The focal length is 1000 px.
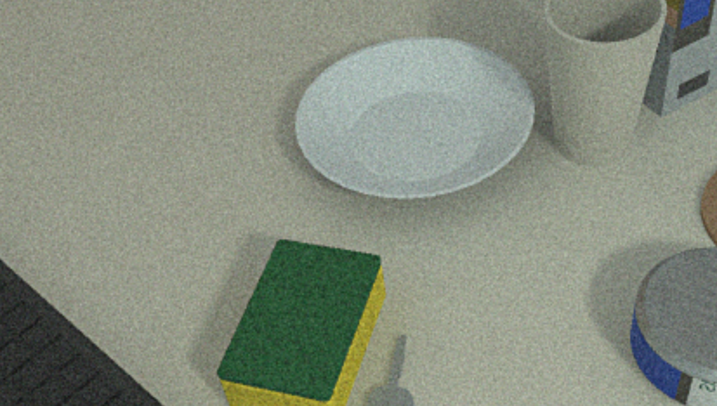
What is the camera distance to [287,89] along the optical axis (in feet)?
2.293

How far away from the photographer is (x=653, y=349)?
485 mm

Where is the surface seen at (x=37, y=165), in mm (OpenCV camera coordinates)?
(-217, -25, 673)

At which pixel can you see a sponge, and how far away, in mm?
(304, 333), 509 mm

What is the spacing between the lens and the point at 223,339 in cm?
55.6

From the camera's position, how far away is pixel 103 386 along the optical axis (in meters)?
0.522

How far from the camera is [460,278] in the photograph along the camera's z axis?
0.567 meters

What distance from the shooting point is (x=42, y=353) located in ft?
1.776

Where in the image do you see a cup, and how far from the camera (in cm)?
[599,70], 55.2 cm

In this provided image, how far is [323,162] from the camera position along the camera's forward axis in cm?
61.7

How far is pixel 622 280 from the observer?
55.4 centimetres

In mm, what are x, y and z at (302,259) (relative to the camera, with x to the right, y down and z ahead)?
(-30, 31, 544)
